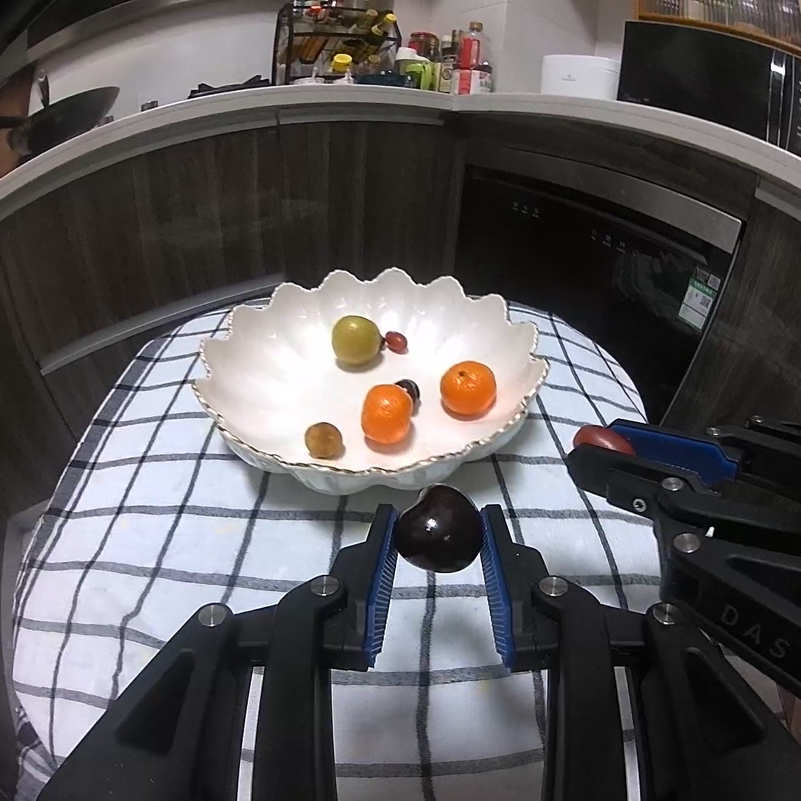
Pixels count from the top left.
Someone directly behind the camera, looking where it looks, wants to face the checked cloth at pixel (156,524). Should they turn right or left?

Left

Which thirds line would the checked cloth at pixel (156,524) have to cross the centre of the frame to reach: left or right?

Right

